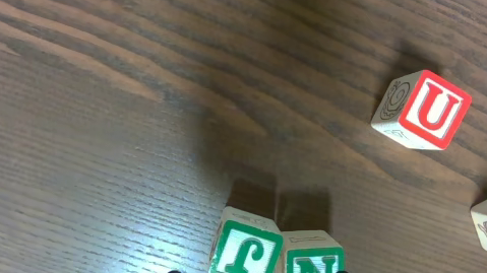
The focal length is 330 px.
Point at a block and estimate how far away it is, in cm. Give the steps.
Pixel: (422, 109)
Edges: (386, 93), (457, 128)
Span in the image = √((457 − 386)² + (128 − 93)²) = 79 px
Actual span ≈ 3.9 cm
Depth = focal length × actual span ÷ span in the image = 330 × 3.9 ÷ 79 = 16.3 cm
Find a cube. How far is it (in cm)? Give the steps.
Pixel: (246, 248)
Edges: (215, 240), (277, 259)
Span in the image = √((277 − 215)² + (259 − 240)²) = 65 px
Actual span ≈ 3.1 cm
Depth = focal length × actual span ÷ span in the image = 330 × 3.1 ÷ 65 = 15.7 cm
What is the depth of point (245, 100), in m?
0.180
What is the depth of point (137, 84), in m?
0.174
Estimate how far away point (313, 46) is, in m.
0.181
